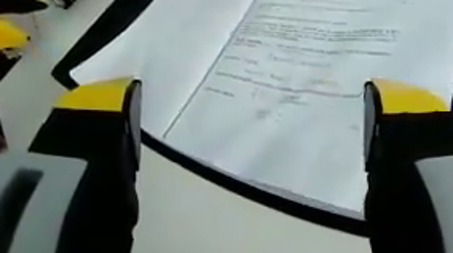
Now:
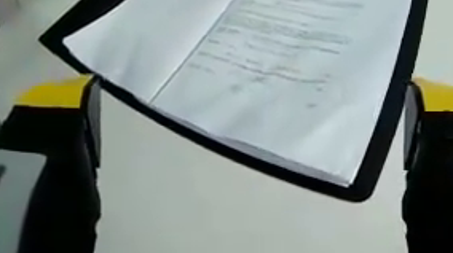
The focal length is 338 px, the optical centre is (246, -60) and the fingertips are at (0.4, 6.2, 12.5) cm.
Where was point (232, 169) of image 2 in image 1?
[265, 216]
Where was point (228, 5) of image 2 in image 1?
[246, 11]
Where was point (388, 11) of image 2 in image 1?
out of view
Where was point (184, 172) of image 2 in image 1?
[208, 222]
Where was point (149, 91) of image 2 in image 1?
[161, 124]
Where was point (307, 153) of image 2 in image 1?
[353, 191]
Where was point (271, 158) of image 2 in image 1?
[311, 202]
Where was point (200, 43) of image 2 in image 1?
[216, 61]
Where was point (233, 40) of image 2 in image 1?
[255, 53]
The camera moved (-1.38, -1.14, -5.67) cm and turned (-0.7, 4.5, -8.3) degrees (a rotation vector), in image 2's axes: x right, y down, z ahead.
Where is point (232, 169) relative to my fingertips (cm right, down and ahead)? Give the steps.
Match in image 1: (265, 216)
Lens distortion: too large to triangulate
Depth ≈ 20.4 cm
Right of the camera ≈ -1.0 cm
Down from the camera ≈ 16.7 cm
Offset = (right, down, depth) - fingertips = (-1.0, 16.7, 20.4) - (0.4, 6.2, 12.5) = (-1.4, 10.5, 7.9) cm
Is that point where the fingertips would close? no
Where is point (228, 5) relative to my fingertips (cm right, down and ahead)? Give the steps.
Match in image 1: (246, 11)
Lens distortion: small
Without the rotation = (246, 11) rotated by (0.7, -4.5, 8.3) degrees = (210, 4)
Parallax in x = 210 - 228 = -18 px
Pixels from centre = 210 - 246 = -36 px
Depth = (focal length × move right - pixels from centre × move ahead) / parallax = (338 × (-1.38) - (-36) × (-5.67)) / (-18) = (-466.44 - 204.12) / (-18) = -670.56 / (-18) = 37.3 cm
Right of the camera ≈ -1.9 cm
Down from the camera ≈ 7.3 cm
Offset = (right, down, depth) - fingertips = (-1.9, 7.3, 37.3) - (0.4, 6.2, 12.5) = (-2.3, 1.1, 24.8) cm
Is that point where the fingertips would close? no
